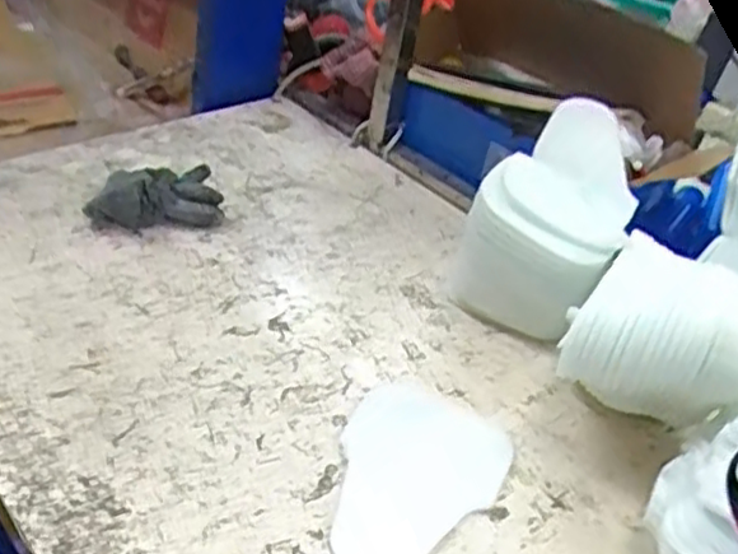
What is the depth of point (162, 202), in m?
0.74
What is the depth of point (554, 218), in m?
0.66
